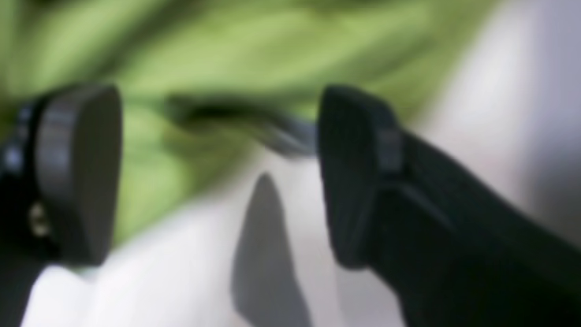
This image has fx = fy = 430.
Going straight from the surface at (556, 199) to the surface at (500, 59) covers 4.9 cm.
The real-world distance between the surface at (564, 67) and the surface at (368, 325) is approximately 10.9 cm.
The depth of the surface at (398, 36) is 15.9 cm.
